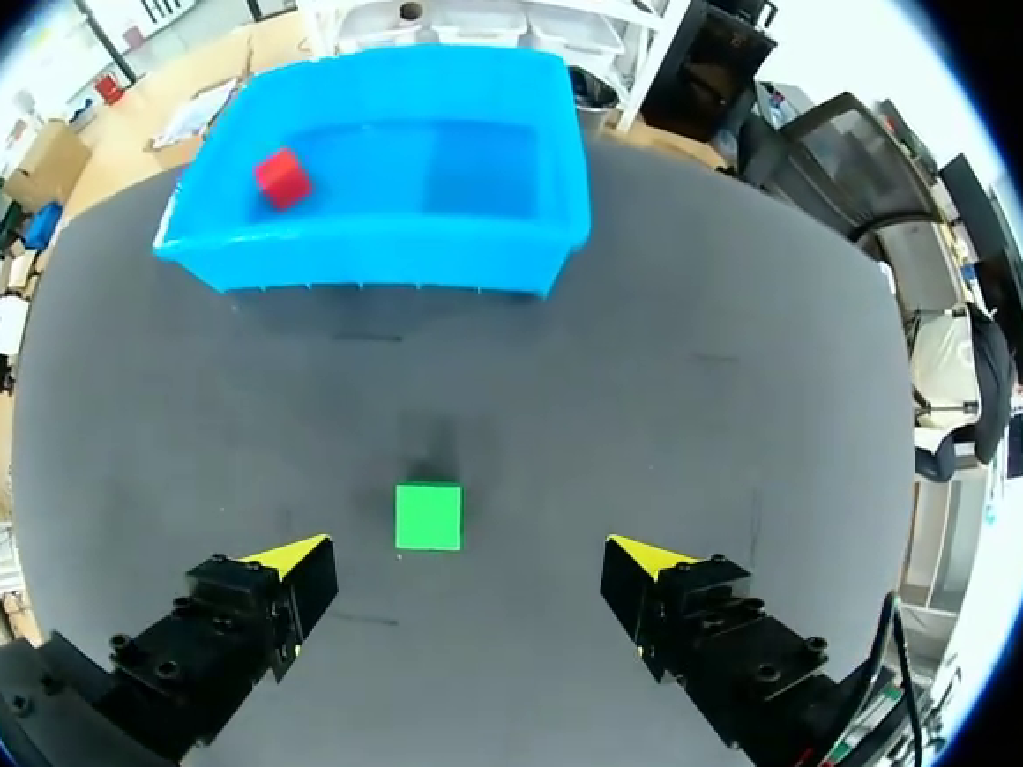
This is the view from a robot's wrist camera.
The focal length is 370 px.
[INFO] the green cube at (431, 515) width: 3 centimeters.
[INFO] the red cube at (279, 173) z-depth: 17 centimeters.
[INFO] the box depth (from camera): 17 centimeters.
